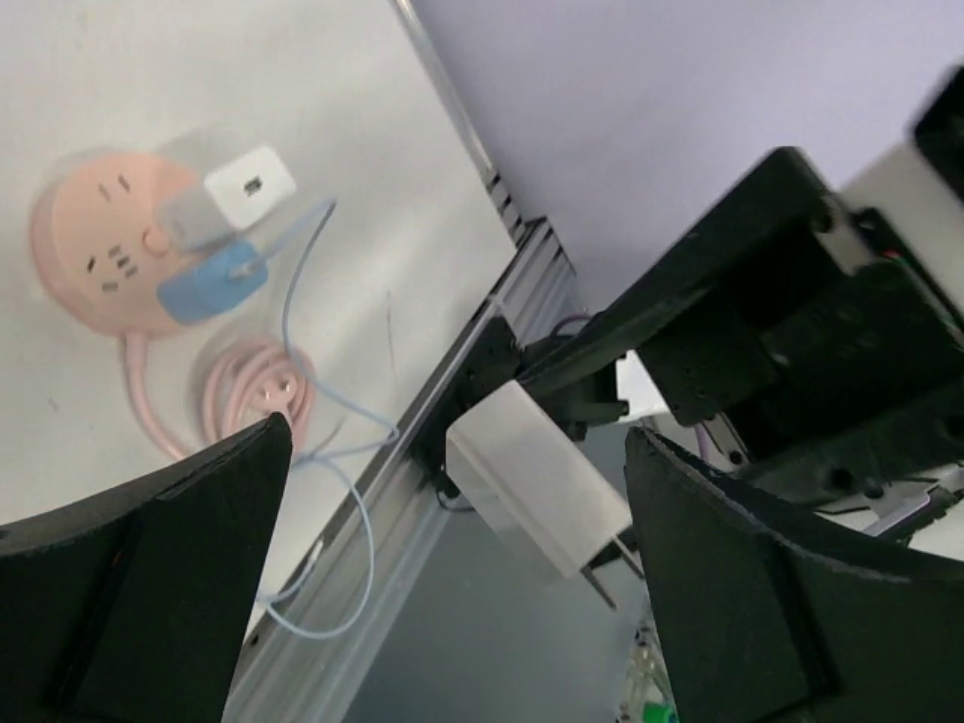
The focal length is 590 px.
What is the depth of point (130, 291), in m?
0.312
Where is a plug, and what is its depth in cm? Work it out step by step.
Location: (249, 187)
Opposite edges: (170, 237), (283, 166)
Size in the image = √((283 - 170)² + (237 - 166)²) = 133 px
Real size ≈ 7.4 cm
Distance from the camera = focal length × real size / size in the image = 590 × 7.4 / 133 = 32.8 cm
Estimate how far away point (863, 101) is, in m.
0.535
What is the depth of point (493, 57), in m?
0.639
